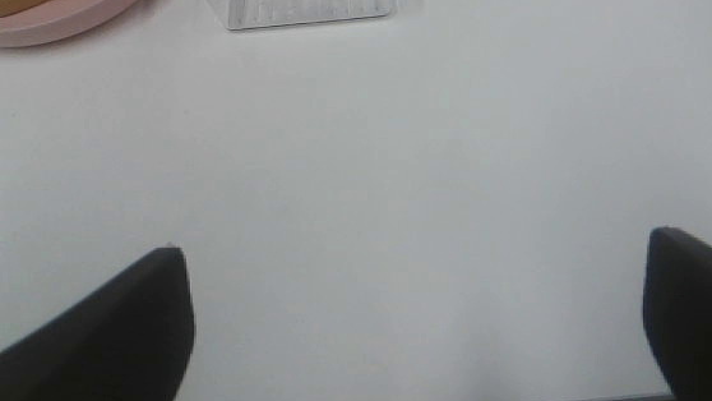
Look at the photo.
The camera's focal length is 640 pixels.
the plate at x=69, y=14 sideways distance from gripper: 0.220 m left
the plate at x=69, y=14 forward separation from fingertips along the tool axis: 0.330 m
